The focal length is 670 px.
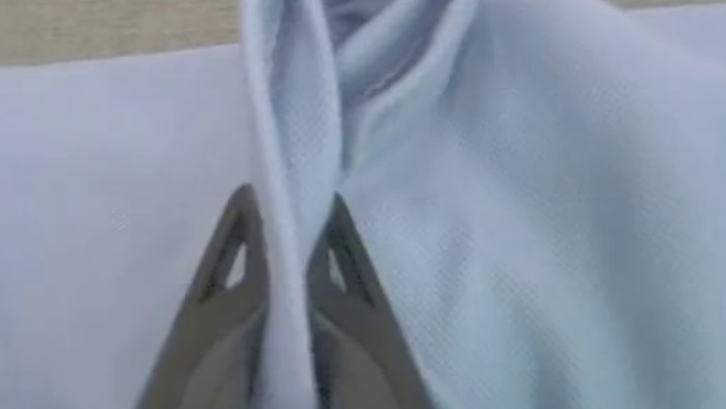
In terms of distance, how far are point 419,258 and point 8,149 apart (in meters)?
0.111

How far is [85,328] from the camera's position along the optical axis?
0.517 feet

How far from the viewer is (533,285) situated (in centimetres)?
14.1

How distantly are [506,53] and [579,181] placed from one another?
0.097ft

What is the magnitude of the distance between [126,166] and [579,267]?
106mm

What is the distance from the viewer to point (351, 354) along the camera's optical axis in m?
0.076

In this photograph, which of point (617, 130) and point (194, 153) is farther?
point (194, 153)

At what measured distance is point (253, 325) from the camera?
79 mm

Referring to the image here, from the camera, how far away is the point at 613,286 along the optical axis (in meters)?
0.140

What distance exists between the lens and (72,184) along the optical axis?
6.43 inches

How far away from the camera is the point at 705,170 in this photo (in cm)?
13.8

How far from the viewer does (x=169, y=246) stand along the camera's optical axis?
0.513 feet

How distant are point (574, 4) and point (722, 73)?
0.108 feet

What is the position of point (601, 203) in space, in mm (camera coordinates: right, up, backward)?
(46, 1, -140)

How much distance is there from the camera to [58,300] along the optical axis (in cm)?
15.9

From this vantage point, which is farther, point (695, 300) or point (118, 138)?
point (118, 138)

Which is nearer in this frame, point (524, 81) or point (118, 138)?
point (524, 81)

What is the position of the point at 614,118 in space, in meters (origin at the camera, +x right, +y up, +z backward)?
(0.049, 0.017, -0.138)

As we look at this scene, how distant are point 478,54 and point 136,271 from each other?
0.303ft

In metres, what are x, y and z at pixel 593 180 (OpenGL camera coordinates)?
(0.045, 0.005, -0.140)

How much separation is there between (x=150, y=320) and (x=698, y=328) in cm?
11.3
